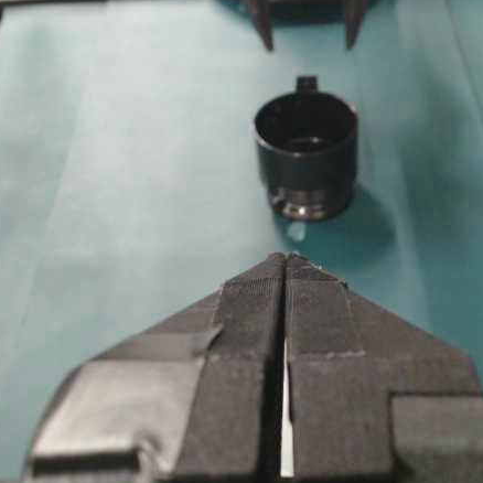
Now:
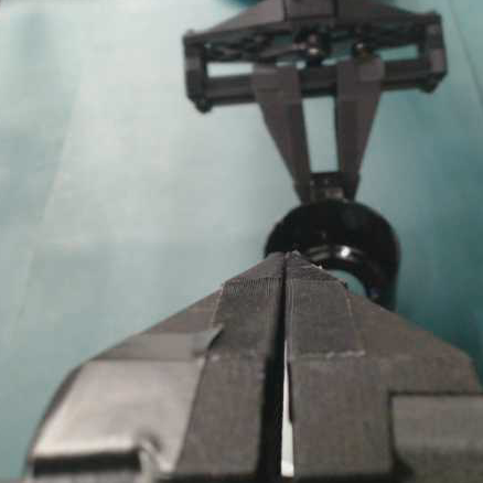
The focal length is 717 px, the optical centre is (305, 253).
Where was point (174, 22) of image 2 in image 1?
[178, 34]
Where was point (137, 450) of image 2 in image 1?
on the gripper
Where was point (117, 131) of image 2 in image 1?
[120, 142]
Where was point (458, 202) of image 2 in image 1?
[457, 212]
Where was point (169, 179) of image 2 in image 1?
[171, 189]
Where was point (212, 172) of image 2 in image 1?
[213, 182]
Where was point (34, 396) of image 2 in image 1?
[36, 404]
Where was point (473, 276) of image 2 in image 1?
[472, 285]
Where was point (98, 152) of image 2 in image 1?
[101, 163]
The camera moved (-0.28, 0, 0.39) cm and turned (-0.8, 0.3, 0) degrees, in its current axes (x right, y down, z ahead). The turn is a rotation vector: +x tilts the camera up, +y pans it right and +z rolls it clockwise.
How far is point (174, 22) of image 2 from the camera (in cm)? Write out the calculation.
Match in image 1: (178, 34)
Lens distortion: small
Corrected for the turn = (178, 34) rotated by (0.8, -0.3, 0) degrees = (174, 23)
Parallax in y = 23 - 22 = 1 px, too small to triangulate
Estimated depth: about 68.7 cm
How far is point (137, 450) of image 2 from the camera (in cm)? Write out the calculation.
Match in image 1: it moves with the camera, so can't triangulate
Estimated depth: about 6.7 cm
